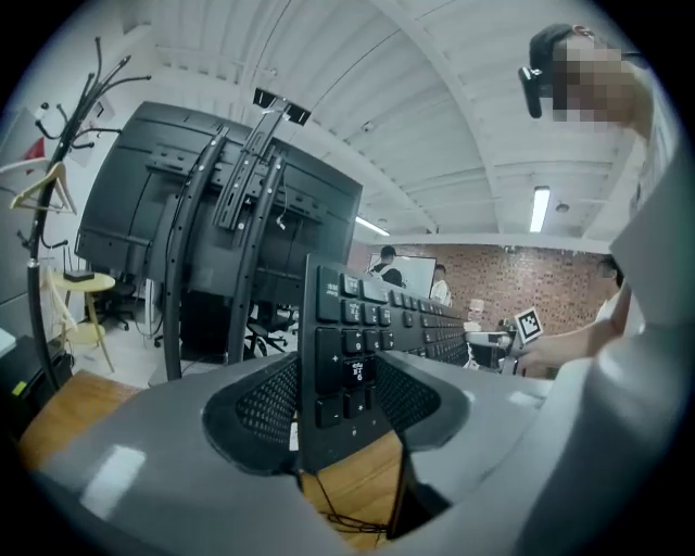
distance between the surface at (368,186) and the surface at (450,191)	1.4 metres
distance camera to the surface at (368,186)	2.8 metres
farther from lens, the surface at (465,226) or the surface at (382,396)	the surface at (465,226)
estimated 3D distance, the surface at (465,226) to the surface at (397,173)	2.1 metres
